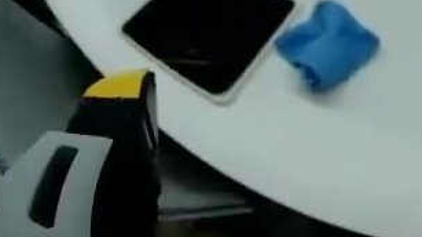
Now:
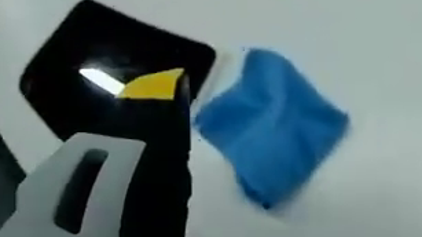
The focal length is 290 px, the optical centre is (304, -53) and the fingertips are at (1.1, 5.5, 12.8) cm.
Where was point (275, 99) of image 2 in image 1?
[330, 29]
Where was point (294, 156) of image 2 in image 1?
[340, 58]
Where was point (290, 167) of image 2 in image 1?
[336, 64]
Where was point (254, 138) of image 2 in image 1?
[315, 48]
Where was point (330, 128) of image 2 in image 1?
[367, 46]
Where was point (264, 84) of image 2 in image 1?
[324, 20]
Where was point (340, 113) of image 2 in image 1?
[374, 36]
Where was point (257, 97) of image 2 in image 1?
[319, 28]
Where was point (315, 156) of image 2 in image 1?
[355, 63]
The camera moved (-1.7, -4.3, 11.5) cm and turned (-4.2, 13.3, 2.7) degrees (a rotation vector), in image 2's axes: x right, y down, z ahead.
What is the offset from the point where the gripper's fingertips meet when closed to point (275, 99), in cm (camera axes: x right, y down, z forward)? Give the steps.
In image 1: (330, 29)
Lens distortion: too large to triangulate
Depth ~ 18.3 cm
Right of the camera ~ -2.0 cm
Down from the camera ~ 10.6 cm
From the fingertips = (right, down, depth) - fingertips = (-2.0, 10.6, 18.3) - (1.1, 5.5, 12.8) = (-3.1, 5.1, 5.5) cm
Would the fingertips close on that exact spot? no
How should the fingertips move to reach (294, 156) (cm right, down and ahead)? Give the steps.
In image 1: (340, 58)
Lens distortion: too large to triangulate
Depth ~ 14.4 cm
Right of the camera ~ -0.6 cm
Down from the camera ~ 12.8 cm
From the fingertips = (right, down, depth) - fingertips = (-0.6, 12.8, 14.4) - (1.1, 5.5, 12.8) = (-1.7, 7.3, 1.6) cm
Would the fingertips close on that exact spot? no
